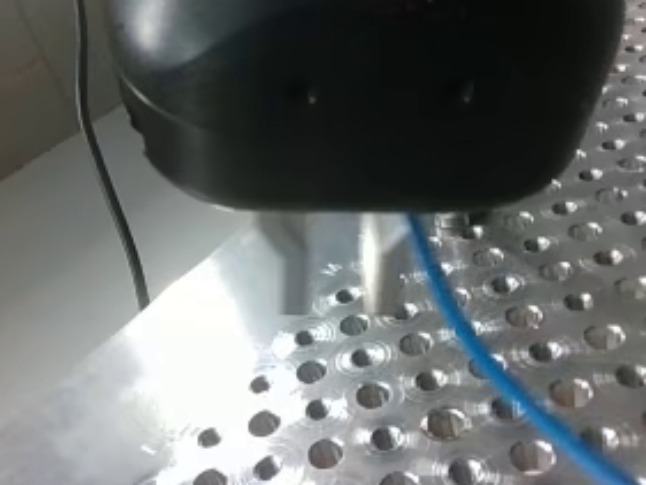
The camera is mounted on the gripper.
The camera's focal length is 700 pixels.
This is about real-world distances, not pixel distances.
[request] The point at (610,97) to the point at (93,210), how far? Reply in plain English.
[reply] The distance is about 180.3 cm.
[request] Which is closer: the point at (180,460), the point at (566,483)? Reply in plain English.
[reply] The point at (566,483), it seems.
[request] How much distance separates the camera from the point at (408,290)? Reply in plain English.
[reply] Depth: 20.3 cm.
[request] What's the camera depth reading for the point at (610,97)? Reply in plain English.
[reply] I'd say 27.0 cm.
